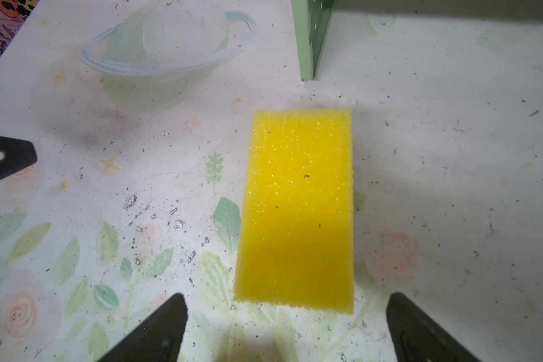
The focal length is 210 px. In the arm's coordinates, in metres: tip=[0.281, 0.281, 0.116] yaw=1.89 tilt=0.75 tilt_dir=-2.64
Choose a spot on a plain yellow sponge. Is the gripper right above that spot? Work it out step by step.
Plain yellow sponge: pixel (298, 197)
Spot straight below the gripper: (291, 294)
Gap right in the image ≈ 0.004 m
Gap up in the image ≈ 0.050 m
Image right, in the arm's axes = (cos(yaw), sin(yaw)) = (cos(1.89), sin(1.89)) = (-0.314, 0.949)
Image up, in the arm's axes = (-sin(yaw), cos(yaw)) = (-0.949, -0.314)
Move = gap right × image right + gap up × image up = 0.004 × (-0.314, 0.949) + 0.050 × (-0.949, -0.314) = (-0.049, -0.012) m
Target = tip + move = (0.281, 0.281) + (-0.049, -0.012) = (0.232, 0.269) m
Length of the move = √((-0.049)² + (-0.012)²) = 0.050 m
Lined up (within 0.02 m)? 0.050 ≥ 0.02, so no
